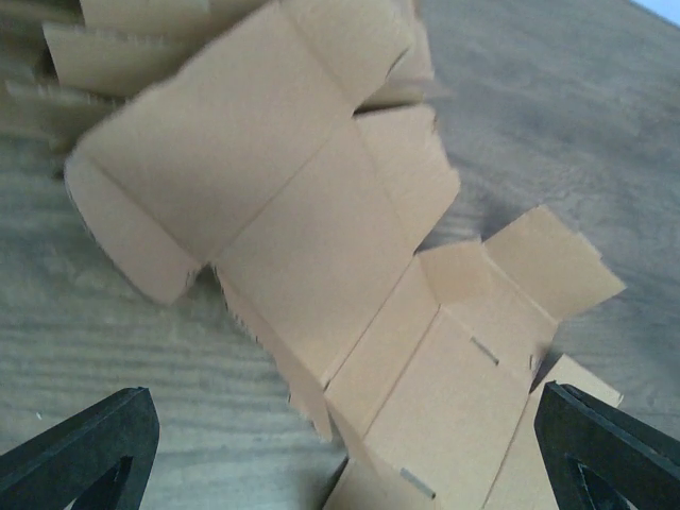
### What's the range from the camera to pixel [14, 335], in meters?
about 0.202m

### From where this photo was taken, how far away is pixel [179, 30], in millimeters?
about 213mm

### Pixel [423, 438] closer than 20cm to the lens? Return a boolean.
false

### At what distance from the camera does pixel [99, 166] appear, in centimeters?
about 14.0cm

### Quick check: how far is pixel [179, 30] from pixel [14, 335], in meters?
about 0.174m

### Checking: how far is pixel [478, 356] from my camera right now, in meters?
about 0.309m

